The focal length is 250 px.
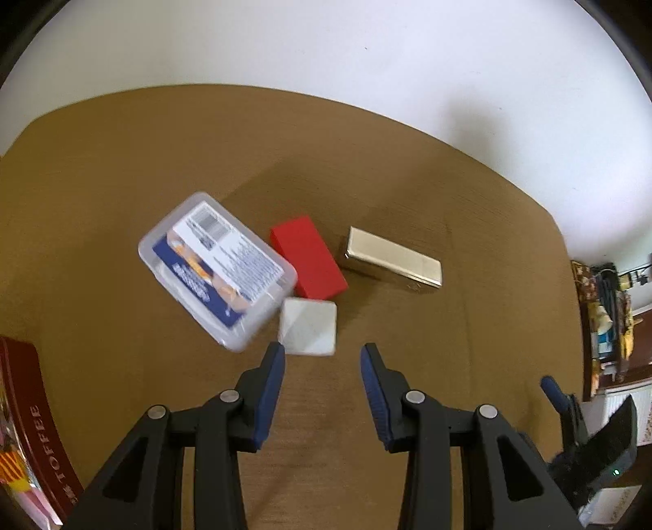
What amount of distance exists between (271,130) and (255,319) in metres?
0.194

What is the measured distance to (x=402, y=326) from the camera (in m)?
0.201

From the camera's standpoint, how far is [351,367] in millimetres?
179

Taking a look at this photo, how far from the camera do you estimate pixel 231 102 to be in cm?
22.5

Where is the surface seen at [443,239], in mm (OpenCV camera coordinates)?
(127, -42, 241)

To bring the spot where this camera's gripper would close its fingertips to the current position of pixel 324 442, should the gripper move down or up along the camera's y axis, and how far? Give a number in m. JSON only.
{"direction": "down", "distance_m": 0.081}

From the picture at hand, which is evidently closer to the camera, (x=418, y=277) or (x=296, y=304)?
(x=296, y=304)

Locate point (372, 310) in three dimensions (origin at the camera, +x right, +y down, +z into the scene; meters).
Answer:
(0.039, 0.025, 0.199)

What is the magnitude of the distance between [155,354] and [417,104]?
400 mm

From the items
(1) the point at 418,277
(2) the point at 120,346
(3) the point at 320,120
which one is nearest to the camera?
(2) the point at 120,346

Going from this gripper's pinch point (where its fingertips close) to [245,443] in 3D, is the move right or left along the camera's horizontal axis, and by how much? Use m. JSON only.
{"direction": "left", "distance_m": 0.024}

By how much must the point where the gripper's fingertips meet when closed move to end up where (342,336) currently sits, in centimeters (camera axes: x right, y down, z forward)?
(1.5, 0.9, 5.4)

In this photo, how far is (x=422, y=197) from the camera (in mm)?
252

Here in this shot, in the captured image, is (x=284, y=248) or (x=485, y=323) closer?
(x=284, y=248)

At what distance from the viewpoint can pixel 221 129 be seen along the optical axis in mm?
207

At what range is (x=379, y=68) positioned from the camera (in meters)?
0.223

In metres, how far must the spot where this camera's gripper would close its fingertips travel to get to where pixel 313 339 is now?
0.023

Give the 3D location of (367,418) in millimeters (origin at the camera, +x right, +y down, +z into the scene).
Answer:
(34, 106, 168)

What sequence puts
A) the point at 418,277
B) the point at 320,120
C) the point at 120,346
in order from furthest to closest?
1. the point at 320,120
2. the point at 418,277
3. the point at 120,346

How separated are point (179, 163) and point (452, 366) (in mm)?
313

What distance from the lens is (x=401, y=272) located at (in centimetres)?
20.2

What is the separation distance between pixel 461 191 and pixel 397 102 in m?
0.149

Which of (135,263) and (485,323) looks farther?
(485,323)

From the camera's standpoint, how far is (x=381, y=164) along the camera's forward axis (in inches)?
9.79

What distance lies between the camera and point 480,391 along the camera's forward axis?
0.197 m

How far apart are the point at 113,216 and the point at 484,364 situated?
37.7 cm

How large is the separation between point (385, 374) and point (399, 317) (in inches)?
4.69
